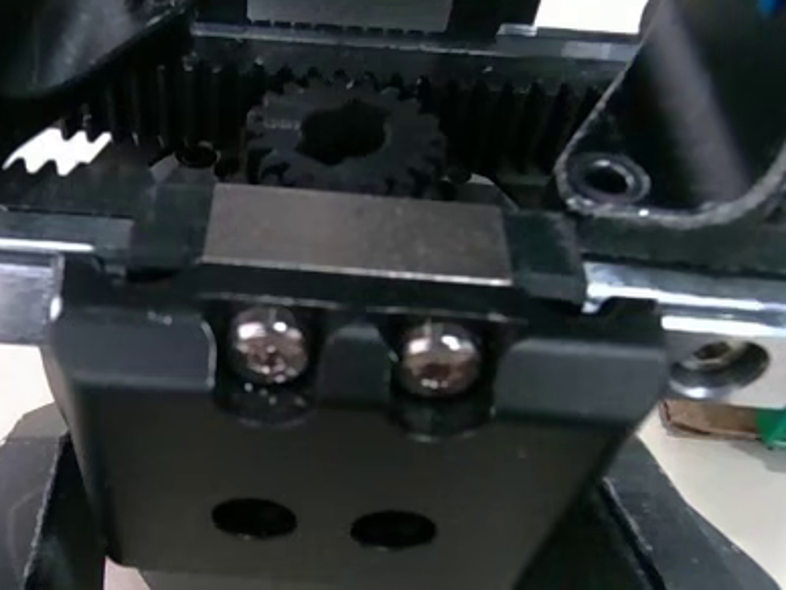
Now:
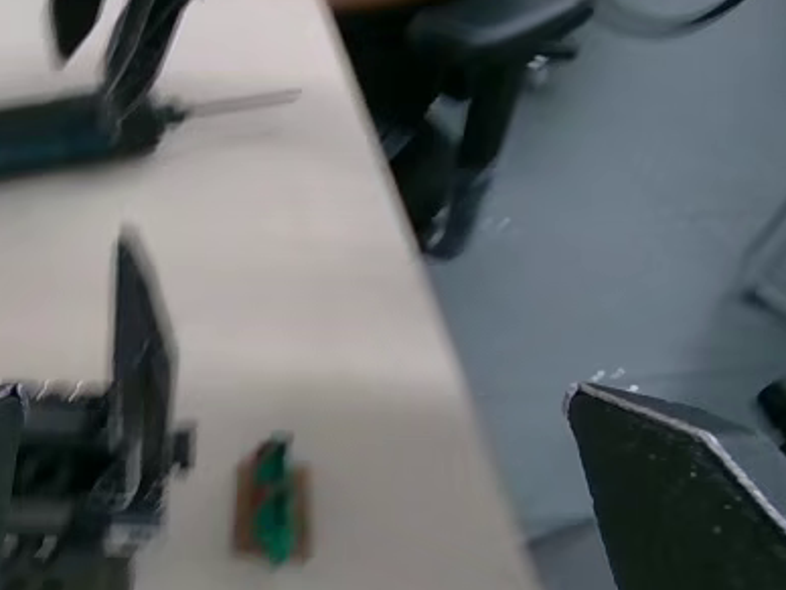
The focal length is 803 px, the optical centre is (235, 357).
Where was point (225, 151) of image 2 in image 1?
out of view
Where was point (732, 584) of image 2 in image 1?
on the gripper
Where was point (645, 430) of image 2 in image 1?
on the gripper
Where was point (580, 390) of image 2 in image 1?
on the gripper
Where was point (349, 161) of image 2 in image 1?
out of view
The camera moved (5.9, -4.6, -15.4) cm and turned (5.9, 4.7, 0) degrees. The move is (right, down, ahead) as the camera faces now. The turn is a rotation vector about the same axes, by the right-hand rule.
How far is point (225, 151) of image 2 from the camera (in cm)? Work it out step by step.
Same point in image 1: out of view, so can't triangulate
Estimated depth ~ 45.8 cm
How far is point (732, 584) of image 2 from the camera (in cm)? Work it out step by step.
Same point in image 1: it moves with the camera, so can't triangulate
Estimated depth ~ 6.9 cm
